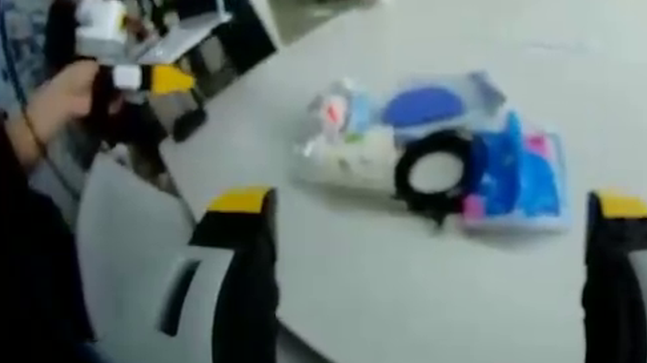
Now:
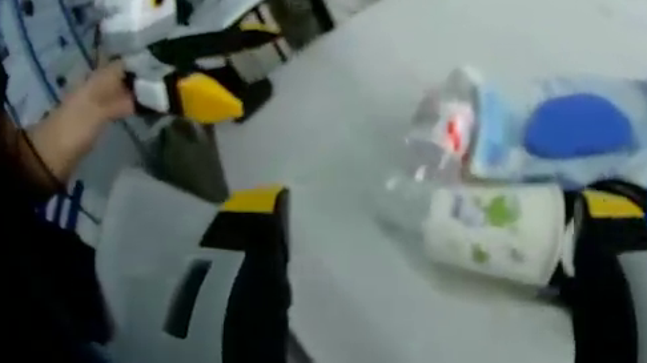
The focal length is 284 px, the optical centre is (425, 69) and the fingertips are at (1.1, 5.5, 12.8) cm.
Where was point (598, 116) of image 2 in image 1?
[436, 98]
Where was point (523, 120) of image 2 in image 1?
[383, 107]
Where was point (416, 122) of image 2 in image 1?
[308, 114]
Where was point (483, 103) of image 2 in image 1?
[354, 101]
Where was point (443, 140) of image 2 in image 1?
[325, 119]
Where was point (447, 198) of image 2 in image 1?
[324, 139]
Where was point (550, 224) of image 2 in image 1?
[383, 141]
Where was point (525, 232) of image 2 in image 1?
[368, 146]
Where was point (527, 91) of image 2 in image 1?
[387, 91]
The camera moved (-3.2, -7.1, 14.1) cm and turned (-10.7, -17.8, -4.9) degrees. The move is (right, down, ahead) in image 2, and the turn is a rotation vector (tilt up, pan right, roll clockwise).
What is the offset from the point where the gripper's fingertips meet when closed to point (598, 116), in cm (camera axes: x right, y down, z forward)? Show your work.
Match in image 1: (436, 98)
Lens distortion: too large to triangulate
Depth by eye ≈ 23.7 cm
Right of the camera ≈ 16.8 cm
Down from the camera ≈ 4.6 cm
Offset = (right, down, depth) − fingertips = (16.8, 4.6, 23.7) − (1.1, 5.5, 12.8) = (15.7, -0.9, 10.9) cm
Would the fingertips close on that exact spot? no
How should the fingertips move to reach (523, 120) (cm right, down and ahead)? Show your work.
Match in image 1: (383, 107)
Lens distortion: small
Without the rotation = (383, 107) rotated by (10.7, 17.8, 4.9) degrees = (471, 53)
Disparity in y = 53 − 120 = -67 px
Pixels from centre = 53 − 69 = -16 px
Depth = (focal length × move down − pixels from centre × move ahead) ÷ disparity = (284 × (-7.1) − (-16) × 14.1) ÷ (-67) = (-2016.4 − (-225.6)) ÷ (-67) = -1790.8 ÷ (-67) = 26.7 cm
Right of the camera ≈ 9.8 cm
Down from the camera ≈ 5.0 cm
Offset = (right, down, depth) − fingertips = (9.8, 5.0, 26.7) − (1.1, 5.5, 12.8) = (8.7, -0.5, 13.9) cm
Would the fingertips close on that exact spot? no
